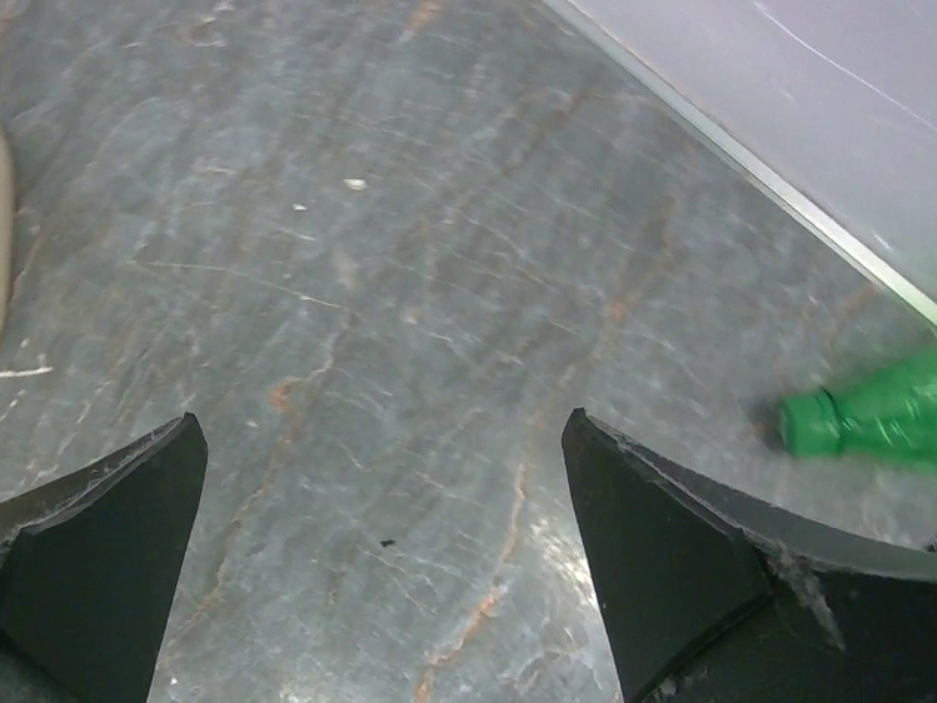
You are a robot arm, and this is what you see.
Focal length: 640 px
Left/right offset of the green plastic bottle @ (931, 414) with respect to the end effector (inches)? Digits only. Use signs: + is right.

9.0

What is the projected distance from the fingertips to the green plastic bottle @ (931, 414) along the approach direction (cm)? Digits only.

6.8

